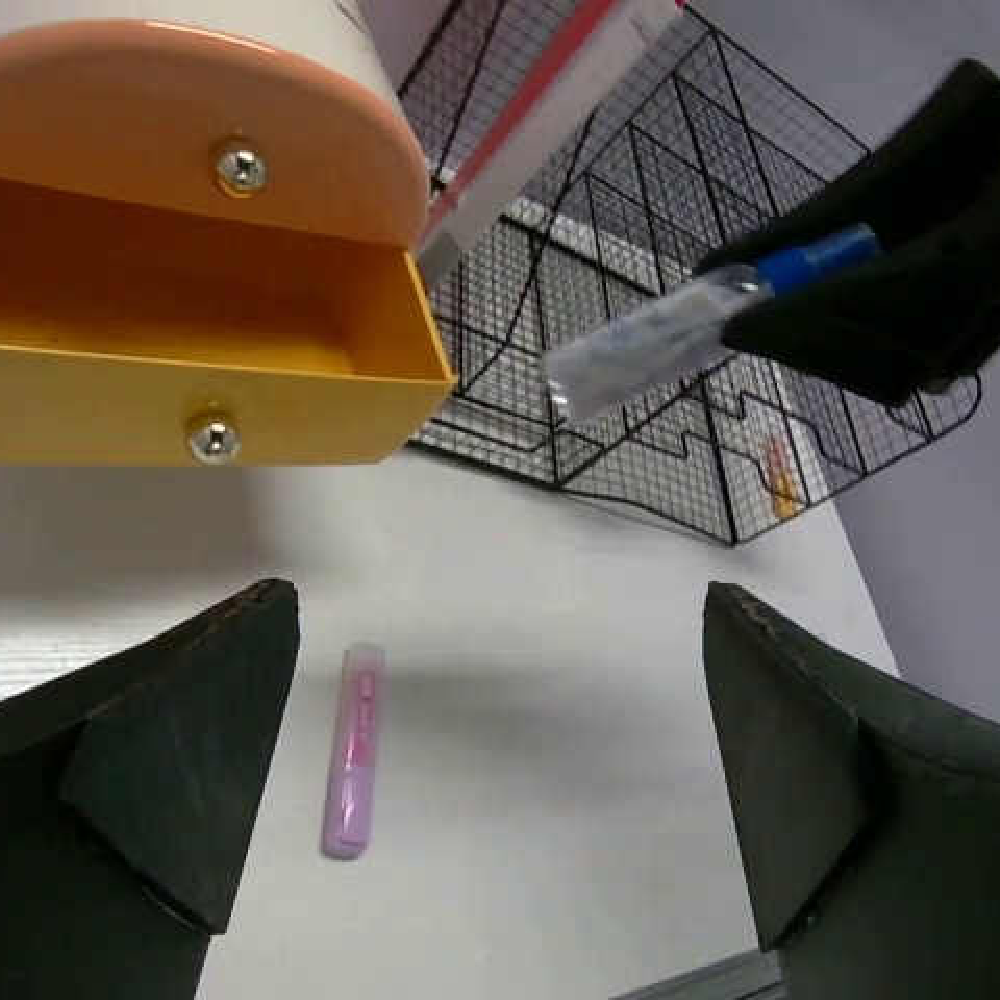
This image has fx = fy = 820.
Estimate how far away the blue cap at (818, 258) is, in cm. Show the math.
Physical size ≈ 4.4 cm
Edges: (762, 281), (876, 235)
Apparent size = sqrt((876 - 762)^2 + (281 - 235)^2) = 123 px
Distance from the camera = focal length * physical size / apparent size = 820 * 4.4 / 123 = 29.3 cm
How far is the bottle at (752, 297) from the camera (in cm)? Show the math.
Physical size ≈ 13.4 cm
Edges: (552, 398), (873, 237)
Apparent size = sqrt((873 - 552)^2 + (398 - 237)^2) = 359 px
Distance from the camera = focal length * physical size / apparent size = 820 * 13.4 / 359 = 30.6 cm
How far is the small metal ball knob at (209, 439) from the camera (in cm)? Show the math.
Physical size ≈ 2.1 cm
Edges: (188, 439), (240, 439)
Apparent size = 240 - 188 = 52 px
Distance from the camera = focal length * physical size / apparent size = 820 * 2.1 / 52 = 33.1 cm
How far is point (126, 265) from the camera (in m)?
0.397
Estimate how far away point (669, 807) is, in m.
0.586
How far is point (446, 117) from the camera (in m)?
0.743
